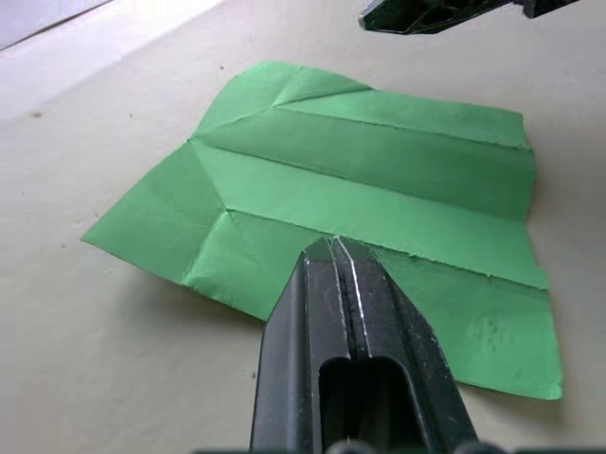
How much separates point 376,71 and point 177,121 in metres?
0.103

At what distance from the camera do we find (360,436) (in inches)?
2.37

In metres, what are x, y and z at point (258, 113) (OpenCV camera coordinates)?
(-0.020, -0.050, 0.165)

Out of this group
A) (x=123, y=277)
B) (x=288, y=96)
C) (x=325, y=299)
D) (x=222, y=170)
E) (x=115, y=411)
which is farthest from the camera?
(x=288, y=96)

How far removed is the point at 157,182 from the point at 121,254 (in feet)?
0.112

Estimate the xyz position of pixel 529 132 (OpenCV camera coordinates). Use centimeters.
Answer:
(10.0, -4.1, 16.3)

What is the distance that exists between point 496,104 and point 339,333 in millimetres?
163

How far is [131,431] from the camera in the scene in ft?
0.296

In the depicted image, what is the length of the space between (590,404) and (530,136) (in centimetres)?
11.1

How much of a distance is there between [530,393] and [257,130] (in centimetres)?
13.2

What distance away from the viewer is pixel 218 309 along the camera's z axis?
10.9cm

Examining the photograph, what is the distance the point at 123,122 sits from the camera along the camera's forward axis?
0.544ft

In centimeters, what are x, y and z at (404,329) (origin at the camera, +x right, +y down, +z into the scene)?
(1.7, 1.8, 6.3)

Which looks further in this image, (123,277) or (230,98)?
(230,98)

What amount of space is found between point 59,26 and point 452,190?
0.763 ft

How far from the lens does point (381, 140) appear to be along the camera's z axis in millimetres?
156

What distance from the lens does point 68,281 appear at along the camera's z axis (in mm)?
113

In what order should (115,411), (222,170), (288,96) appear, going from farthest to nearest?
1. (288,96)
2. (222,170)
3. (115,411)

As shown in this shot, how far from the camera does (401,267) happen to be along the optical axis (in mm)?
116

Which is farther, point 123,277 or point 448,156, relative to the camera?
point 448,156

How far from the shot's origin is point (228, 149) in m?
0.151

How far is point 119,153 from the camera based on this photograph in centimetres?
15.3

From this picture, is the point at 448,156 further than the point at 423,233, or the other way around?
the point at 448,156
